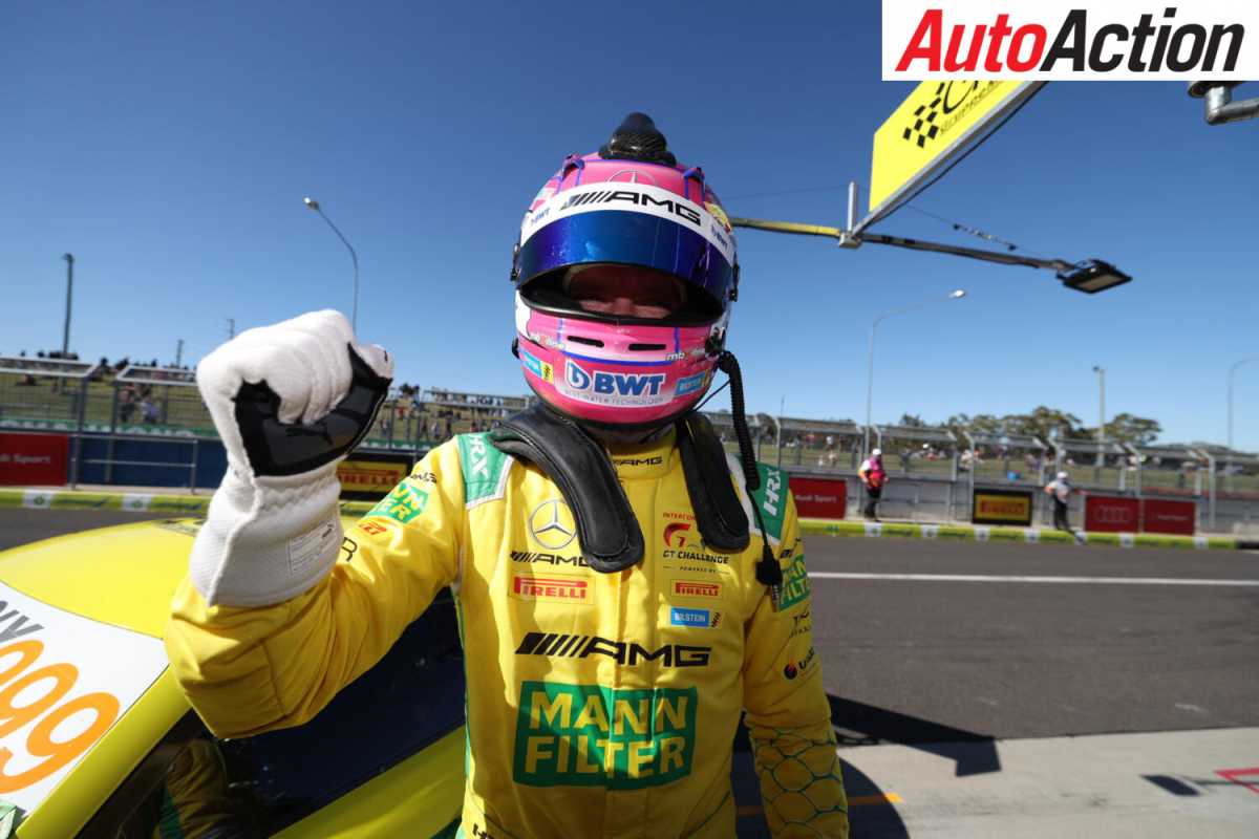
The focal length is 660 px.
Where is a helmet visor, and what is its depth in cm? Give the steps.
Position in the image: (630, 248)
Endpoints: (529, 238), (730, 263)
Size in pixels = sqrt((730 - 529)**2 + (263 - 238)**2) = 203 px
Real size ~ 26.4 cm
Distance = focal length * real size / size in pixels = 660 * 26.4 / 203 = 85.8 cm
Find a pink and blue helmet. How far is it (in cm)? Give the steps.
Position in the image: (623, 234)
Endpoints: (613, 425), (638, 113)
Size in pixels = sqrt((638 - 613)**2 + (425 - 113)**2) = 313 px
Real size ~ 40.7 cm
Distance = focal length * real size / size in pixels = 660 * 40.7 / 313 = 85.8 cm
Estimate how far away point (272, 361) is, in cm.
49.6
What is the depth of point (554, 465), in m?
0.78
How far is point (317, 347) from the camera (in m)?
0.52
